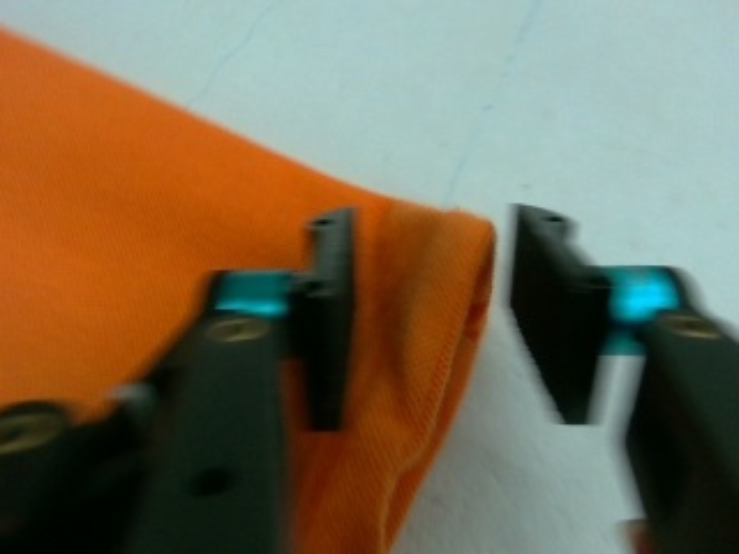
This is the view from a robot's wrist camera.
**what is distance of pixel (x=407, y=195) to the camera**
Roughly 0.132 m

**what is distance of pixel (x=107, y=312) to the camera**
Roughly 0.102 m

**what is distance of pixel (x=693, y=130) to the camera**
Roughly 0.151 m

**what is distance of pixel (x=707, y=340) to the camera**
Roughly 0.067 m

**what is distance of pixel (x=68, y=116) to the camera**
Roughly 0.120 m

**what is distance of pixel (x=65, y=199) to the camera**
Roughly 0.110 m

